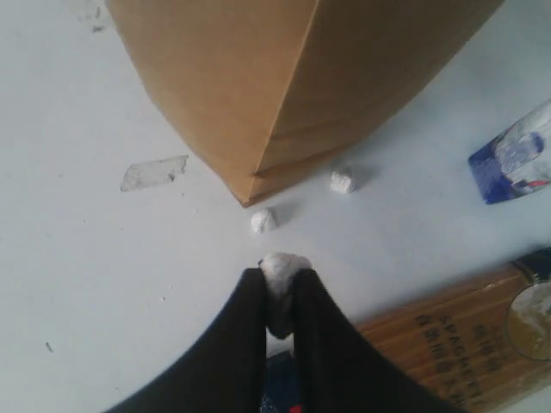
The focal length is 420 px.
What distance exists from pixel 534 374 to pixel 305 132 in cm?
24.5

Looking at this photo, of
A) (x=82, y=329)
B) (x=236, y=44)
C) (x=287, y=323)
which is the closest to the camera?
(x=287, y=323)

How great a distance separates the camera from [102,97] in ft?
1.122

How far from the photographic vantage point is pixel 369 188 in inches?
13.77

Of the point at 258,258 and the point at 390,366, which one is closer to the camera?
the point at 390,366

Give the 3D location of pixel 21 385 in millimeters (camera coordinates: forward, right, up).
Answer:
(267, -158, -124)

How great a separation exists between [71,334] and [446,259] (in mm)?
279

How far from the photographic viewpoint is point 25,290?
0.937ft

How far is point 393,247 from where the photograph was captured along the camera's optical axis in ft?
1.101

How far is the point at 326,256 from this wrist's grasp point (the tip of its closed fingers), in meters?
0.210

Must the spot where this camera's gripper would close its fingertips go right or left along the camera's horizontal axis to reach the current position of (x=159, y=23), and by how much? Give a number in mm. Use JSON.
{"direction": "left", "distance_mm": 46}

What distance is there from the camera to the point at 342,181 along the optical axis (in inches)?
13.22

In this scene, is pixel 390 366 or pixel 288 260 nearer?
pixel 390 366

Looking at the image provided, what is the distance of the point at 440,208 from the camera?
0.353 m

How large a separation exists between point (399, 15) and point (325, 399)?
12.4 centimetres

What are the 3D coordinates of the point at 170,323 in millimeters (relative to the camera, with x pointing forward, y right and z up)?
(292, -71, -94)

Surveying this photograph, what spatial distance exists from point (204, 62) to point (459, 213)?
0.881 ft

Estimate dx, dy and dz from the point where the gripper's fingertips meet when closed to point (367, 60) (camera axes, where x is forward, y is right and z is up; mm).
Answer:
(44, 34, 81)

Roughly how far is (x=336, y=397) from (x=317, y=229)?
26.9 cm

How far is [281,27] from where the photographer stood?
4.98 inches

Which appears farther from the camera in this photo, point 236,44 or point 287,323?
point 236,44

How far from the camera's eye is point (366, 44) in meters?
0.150

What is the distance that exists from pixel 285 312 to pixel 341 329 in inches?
1.20

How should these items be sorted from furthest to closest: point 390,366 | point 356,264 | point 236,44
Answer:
point 356,264, point 236,44, point 390,366

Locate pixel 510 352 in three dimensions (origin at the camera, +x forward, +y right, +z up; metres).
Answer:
(0.298, 0.164, -0.115)

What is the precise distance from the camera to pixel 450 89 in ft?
1.299

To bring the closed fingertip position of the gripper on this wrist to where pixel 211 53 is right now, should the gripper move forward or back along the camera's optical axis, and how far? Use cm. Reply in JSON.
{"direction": "forward", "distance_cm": 4.2}
